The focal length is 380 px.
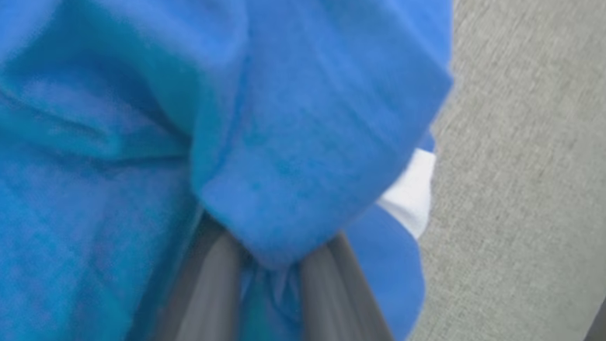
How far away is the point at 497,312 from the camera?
16.0 cm

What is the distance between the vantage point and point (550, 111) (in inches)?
6.24

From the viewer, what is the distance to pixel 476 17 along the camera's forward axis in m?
0.143

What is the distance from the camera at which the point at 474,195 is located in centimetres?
15.1

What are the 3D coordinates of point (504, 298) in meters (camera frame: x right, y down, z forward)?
(0.077, 0.049, 0.161)

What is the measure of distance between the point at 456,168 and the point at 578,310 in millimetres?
92

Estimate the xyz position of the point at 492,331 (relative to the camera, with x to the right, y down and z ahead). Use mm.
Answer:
(72, 61, 160)

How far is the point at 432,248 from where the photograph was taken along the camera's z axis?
5.77 inches

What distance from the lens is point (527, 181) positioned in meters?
0.158

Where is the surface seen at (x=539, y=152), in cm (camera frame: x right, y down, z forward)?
(9.2, -0.8, 15.9)

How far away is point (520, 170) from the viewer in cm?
15.7

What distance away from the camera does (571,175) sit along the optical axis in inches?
6.54

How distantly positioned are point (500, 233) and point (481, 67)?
0.063 m

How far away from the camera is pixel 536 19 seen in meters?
0.151
